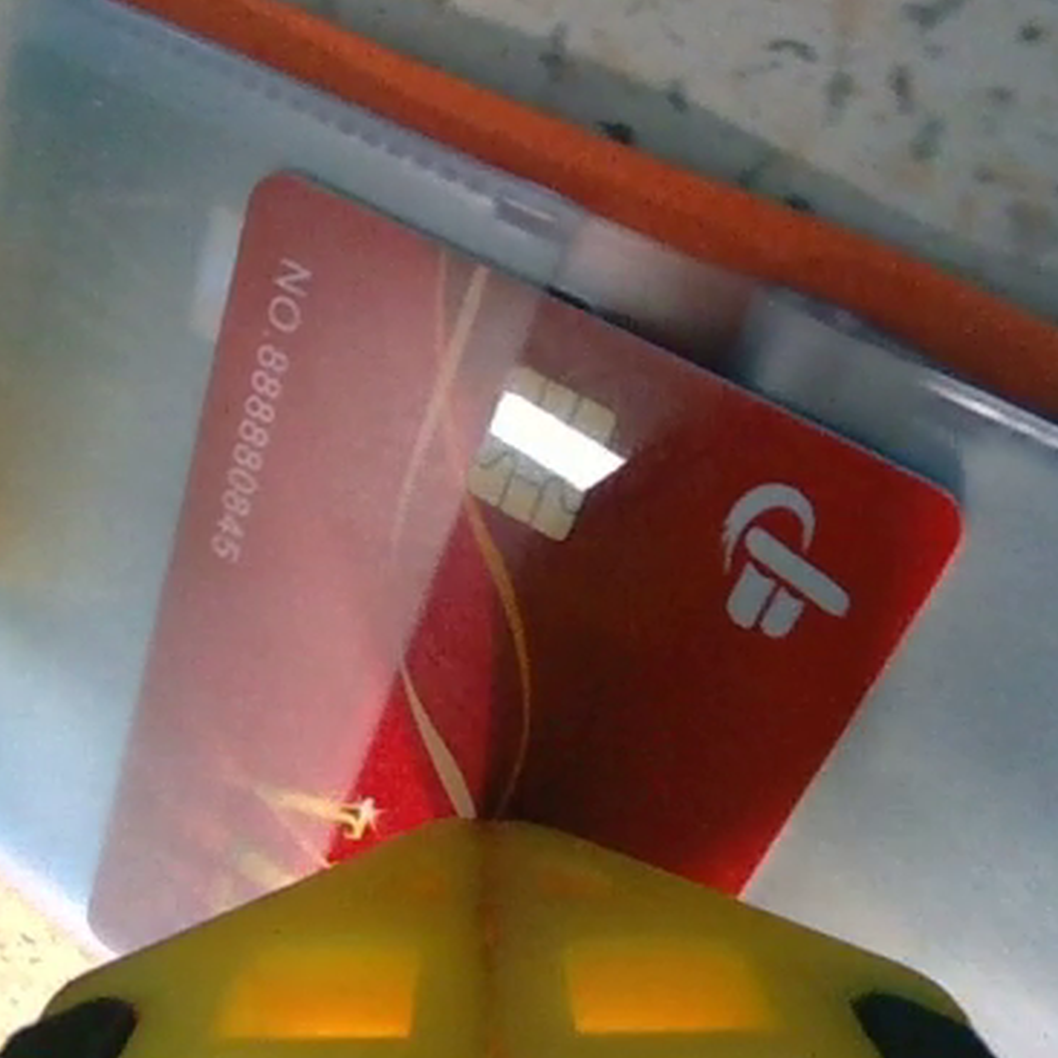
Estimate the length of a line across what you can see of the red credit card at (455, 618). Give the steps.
Physical size ≈ 5.9 cm
Edges: (175, 555), (855, 708)
Apparent size = sqrt((855 - 175)^2 + (708 - 555)^2) = 697 px
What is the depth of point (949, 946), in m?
0.083
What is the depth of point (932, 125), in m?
0.071
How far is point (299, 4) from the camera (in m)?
0.088
